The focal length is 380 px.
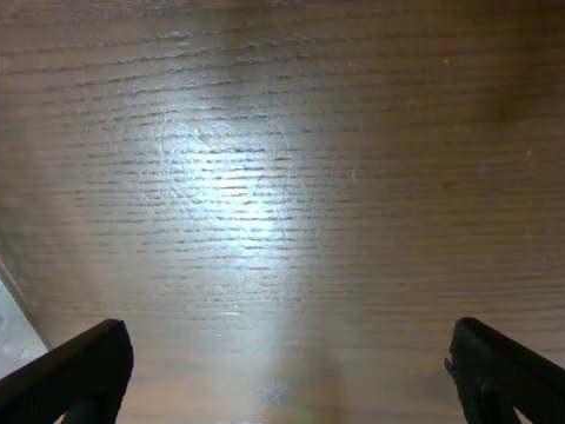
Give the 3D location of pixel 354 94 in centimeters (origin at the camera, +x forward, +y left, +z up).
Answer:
(12.3, -2.3, 3.8)

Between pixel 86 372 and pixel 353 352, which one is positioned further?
pixel 353 352

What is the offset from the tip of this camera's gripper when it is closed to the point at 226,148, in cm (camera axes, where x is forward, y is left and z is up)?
(4.1, 2.0, 5.7)

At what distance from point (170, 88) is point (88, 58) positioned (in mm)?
26

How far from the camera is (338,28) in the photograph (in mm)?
111

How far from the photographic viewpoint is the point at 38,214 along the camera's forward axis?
15.8 centimetres

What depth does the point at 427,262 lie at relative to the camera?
0.163 m

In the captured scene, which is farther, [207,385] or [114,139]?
[207,385]

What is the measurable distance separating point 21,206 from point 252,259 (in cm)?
9.7

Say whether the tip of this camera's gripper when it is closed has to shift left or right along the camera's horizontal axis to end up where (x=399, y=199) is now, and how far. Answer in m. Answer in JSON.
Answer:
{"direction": "right", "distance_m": 0.045}

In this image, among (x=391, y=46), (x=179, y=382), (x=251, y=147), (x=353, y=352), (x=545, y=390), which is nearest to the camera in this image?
(x=545, y=390)

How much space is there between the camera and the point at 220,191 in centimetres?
14.7

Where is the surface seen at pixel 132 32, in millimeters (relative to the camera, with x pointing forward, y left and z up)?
(115, 45, 54)

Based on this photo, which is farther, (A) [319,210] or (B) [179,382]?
(B) [179,382]

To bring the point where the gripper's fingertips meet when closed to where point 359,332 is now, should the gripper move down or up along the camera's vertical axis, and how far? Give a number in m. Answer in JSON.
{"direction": "down", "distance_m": 0.027}

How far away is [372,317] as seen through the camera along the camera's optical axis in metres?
0.186

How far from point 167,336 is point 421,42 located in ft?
0.586

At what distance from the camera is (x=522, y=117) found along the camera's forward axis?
4.89 inches

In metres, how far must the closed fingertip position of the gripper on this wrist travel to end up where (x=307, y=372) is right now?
0.135

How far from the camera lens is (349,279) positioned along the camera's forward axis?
0.171 meters

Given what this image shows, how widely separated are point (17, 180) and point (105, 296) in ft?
0.221

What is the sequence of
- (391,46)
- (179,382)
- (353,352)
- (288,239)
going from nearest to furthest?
(391,46) → (288,239) → (353,352) → (179,382)

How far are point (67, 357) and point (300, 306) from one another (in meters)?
0.124

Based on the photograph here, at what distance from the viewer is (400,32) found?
11.1 cm

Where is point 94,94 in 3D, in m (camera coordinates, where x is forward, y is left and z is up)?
(0.126, 0.062, 0.039)

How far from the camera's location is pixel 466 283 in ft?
0.556

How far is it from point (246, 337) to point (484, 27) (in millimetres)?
168
